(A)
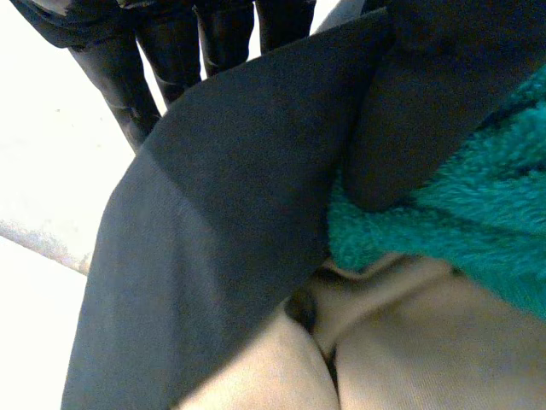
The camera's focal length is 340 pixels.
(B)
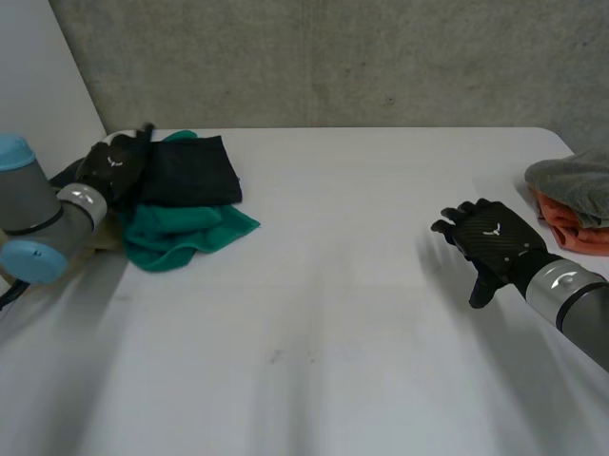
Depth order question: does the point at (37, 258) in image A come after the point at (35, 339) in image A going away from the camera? Yes
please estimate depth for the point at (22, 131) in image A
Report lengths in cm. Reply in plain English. The point at (22, 131) in image A is at a depth of 42.3 centimeters.
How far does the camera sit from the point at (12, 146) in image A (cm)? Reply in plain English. The photo places the point at (12, 146) in image A at a depth of 42.3 centimeters.
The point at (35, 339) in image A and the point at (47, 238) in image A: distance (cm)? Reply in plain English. The vector from the point at (35, 339) in image A to the point at (47, 238) in image A has a length of 15.0 centimeters.
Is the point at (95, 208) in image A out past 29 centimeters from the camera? Yes
